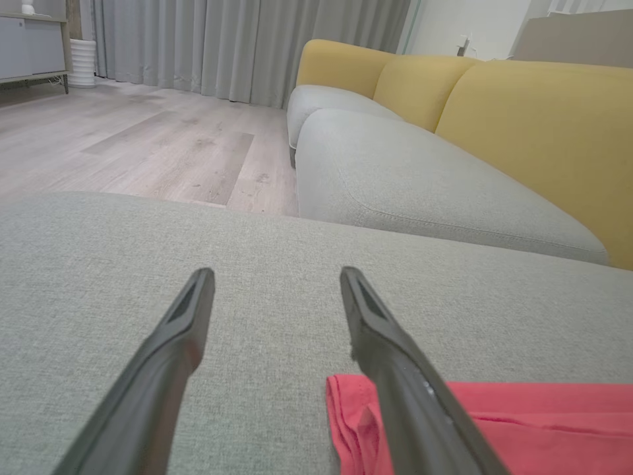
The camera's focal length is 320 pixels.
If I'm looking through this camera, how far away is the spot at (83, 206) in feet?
Approx. 1.0 feet
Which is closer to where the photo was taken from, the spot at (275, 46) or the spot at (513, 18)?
The spot at (513, 18)
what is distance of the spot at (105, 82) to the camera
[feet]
Approx. 9.5 feet
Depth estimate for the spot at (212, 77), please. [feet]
Approx. 10.6 feet
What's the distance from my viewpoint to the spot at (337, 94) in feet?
Approx. 6.9 feet
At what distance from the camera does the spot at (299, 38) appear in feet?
Approx. 10.4 feet
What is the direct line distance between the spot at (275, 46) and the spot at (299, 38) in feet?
Approx. 0.8 feet
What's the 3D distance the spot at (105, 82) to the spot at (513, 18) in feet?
Approx. 10.6 feet
